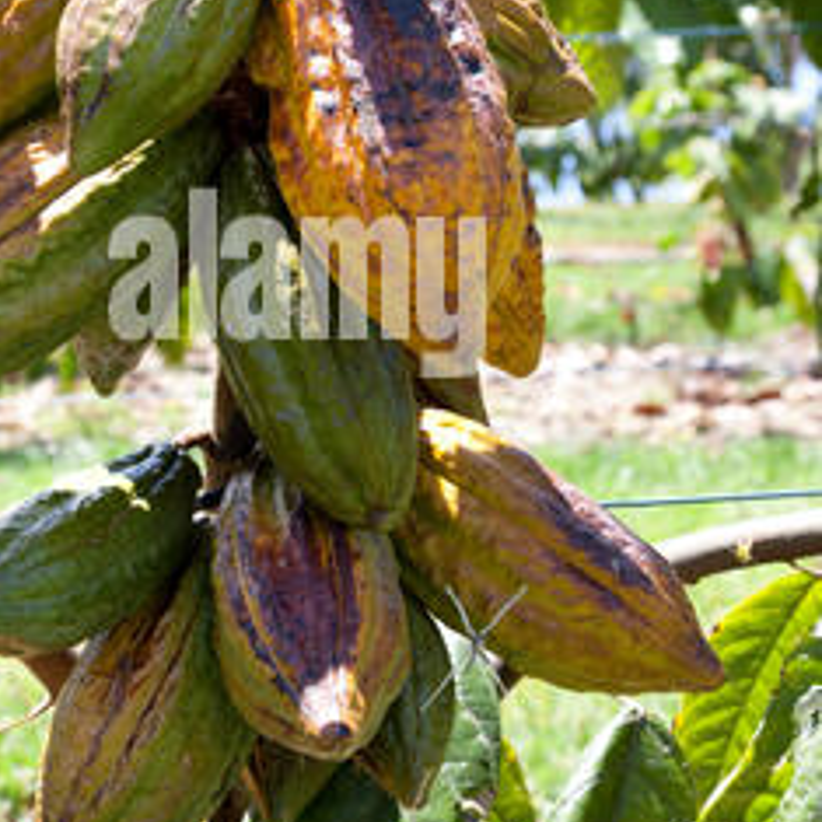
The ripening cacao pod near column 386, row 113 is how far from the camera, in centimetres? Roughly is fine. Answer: Approximately 104cm.
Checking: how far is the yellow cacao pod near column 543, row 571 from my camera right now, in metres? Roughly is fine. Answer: Roughly 1.14m from the viewpoint.
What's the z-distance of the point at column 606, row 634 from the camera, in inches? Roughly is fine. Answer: 44in or so.
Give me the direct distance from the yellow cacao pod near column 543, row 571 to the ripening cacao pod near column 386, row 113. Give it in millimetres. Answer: Estimated: 208mm.
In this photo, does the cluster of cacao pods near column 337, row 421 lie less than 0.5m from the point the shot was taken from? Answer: no
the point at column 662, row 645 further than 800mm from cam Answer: yes
